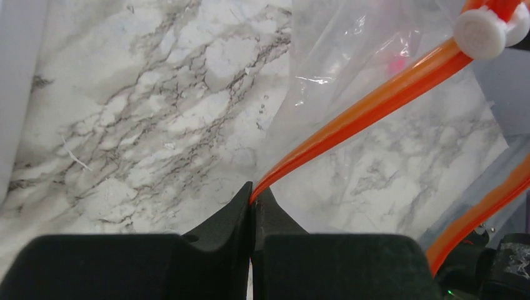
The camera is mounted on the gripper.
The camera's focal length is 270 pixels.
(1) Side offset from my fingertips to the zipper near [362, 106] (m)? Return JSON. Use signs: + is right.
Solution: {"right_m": 0.042}
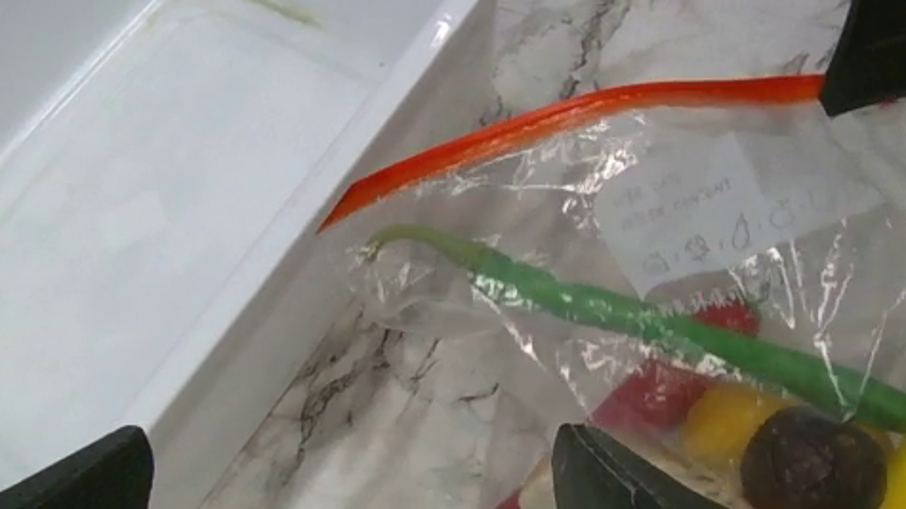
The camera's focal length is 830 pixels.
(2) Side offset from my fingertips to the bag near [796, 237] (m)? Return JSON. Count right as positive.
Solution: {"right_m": 0.176}
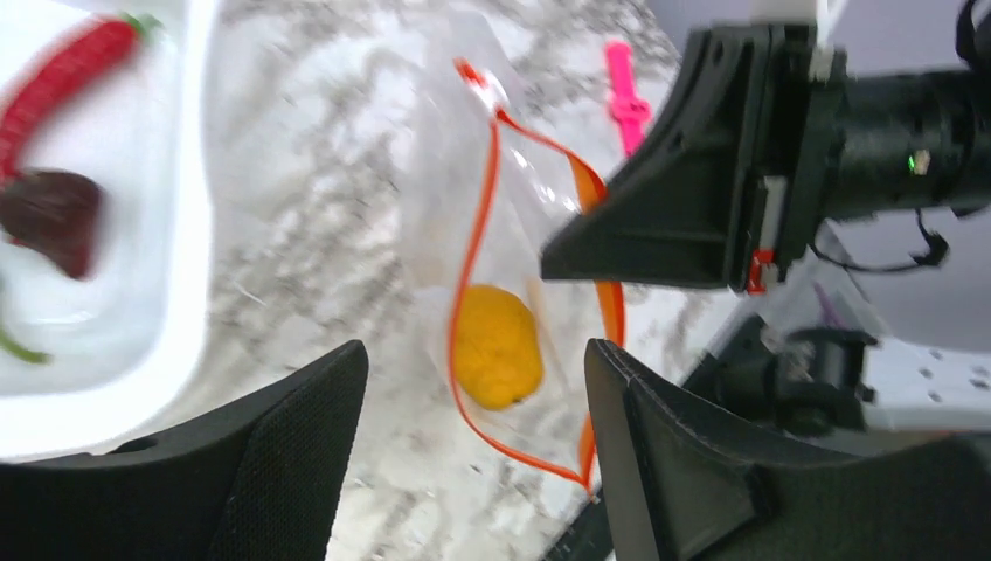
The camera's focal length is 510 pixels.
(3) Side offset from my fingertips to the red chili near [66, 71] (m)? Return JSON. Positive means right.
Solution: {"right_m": -0.259}
